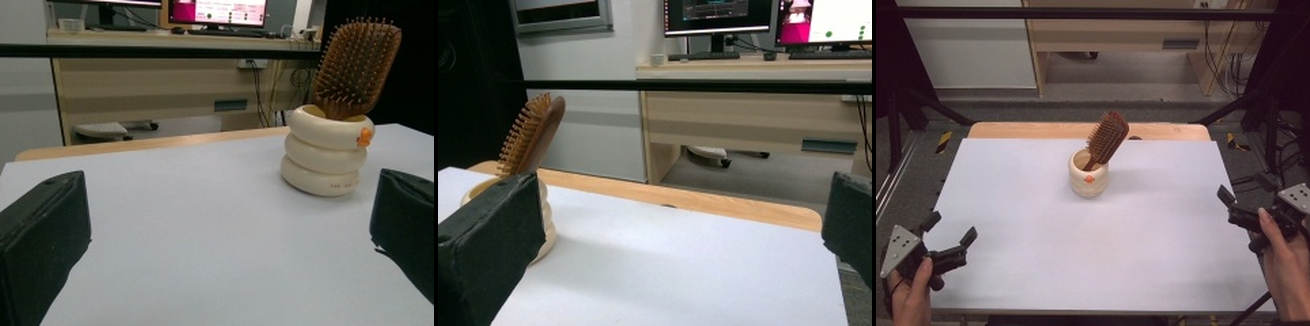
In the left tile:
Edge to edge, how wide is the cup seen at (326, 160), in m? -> The cup seen at (326, 160) measures 0.097 metres across.
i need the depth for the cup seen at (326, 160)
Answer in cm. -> The cup seen at (326, 160) sits 35.3 centimetres from the camera.
